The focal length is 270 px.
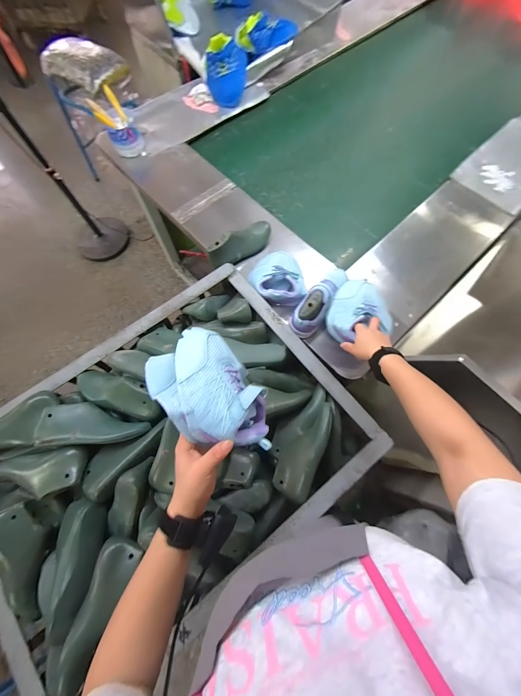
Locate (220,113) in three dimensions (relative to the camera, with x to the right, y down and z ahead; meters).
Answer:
(-0.160, -0.929, 1.055)

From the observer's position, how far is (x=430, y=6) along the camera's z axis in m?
1.516

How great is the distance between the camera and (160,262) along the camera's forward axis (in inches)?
64.48

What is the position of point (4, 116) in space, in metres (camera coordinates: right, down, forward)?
(-0.983, -0.887, 1.023)

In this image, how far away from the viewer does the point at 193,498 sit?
13.79 inches

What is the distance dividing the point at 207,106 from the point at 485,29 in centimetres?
176.8

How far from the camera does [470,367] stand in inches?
19.30

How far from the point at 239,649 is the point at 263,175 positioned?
3.782 feet

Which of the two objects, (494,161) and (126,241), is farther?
(126,241)

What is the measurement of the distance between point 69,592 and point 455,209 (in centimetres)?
141.4

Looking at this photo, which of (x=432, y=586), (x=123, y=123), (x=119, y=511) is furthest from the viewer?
(x=123, y=123)

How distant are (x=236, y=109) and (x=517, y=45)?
176.8 cm

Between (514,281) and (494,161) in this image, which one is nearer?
(514,281)

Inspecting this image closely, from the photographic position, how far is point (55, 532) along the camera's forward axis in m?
0.556

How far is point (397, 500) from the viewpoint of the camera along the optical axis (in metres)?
1.172

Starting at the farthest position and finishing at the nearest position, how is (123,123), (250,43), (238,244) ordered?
(250,43), (123,123), (238,244)

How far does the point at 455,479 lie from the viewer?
12.89 inches

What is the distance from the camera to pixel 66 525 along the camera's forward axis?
1.774 ft

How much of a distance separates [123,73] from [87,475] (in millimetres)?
1886

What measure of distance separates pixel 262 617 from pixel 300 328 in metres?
0.537

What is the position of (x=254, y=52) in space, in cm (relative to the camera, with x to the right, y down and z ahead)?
(-2.6, -120.1, 108.2)

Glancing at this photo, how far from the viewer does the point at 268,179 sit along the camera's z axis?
95.9cm

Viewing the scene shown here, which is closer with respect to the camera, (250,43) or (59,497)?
(59,497)
